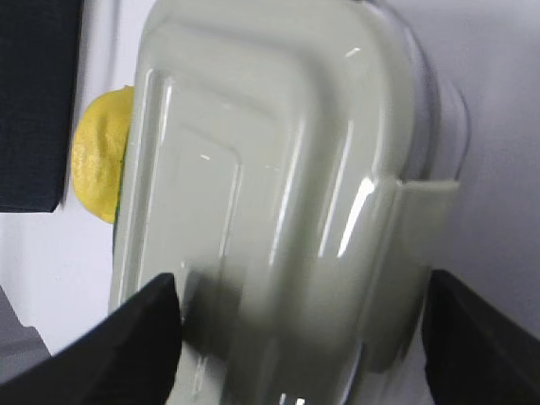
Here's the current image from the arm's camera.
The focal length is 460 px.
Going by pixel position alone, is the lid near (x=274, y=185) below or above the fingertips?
above

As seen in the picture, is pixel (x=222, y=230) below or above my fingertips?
above

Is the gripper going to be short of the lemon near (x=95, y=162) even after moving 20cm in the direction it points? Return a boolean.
false

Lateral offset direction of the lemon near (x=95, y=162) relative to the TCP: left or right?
left

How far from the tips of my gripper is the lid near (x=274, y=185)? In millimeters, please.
45

